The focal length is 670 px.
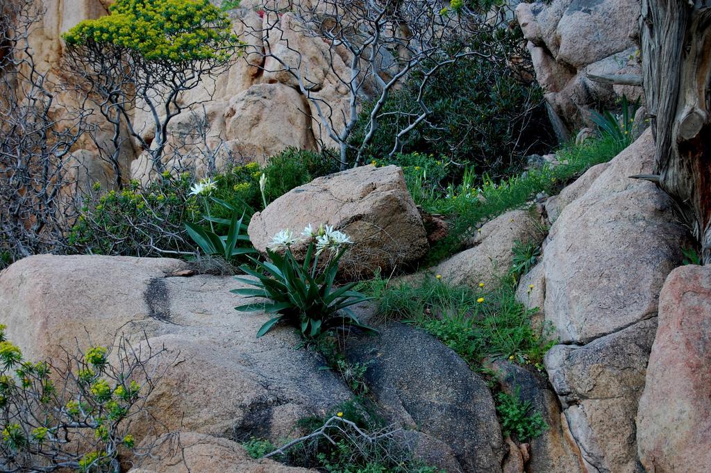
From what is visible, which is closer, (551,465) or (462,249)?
(551,465)

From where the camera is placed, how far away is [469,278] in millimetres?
6016

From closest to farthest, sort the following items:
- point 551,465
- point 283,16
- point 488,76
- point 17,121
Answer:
point 551,465 < point 17,121 < point 488,76 < point 283,16

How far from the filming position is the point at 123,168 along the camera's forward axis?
559 inches

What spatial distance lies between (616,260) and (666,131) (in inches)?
39.7

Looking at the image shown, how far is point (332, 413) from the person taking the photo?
14.0 ft

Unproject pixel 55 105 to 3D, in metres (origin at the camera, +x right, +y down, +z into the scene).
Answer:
(-6.55, -2.87, 14.60)

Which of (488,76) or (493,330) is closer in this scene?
(493,330)

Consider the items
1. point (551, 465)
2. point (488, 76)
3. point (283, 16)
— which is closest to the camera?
point (551, 465)

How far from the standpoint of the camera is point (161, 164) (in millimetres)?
9828

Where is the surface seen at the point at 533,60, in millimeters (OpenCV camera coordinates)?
(2672, -2646, 10023)

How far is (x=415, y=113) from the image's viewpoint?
1028 cm

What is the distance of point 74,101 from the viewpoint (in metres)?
14.8

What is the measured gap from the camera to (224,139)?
12.7 m

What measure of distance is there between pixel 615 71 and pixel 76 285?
7.03m

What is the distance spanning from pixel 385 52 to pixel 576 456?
10.2m

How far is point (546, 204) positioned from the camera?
636cm

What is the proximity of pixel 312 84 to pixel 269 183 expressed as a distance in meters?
3.92

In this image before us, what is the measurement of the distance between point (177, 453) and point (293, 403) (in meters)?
0.91

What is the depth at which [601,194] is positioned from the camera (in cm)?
550

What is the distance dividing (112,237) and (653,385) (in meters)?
5.76

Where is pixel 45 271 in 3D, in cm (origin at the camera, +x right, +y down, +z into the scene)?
(-246, 28, 530)

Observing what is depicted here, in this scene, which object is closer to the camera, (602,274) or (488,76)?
(602,274)
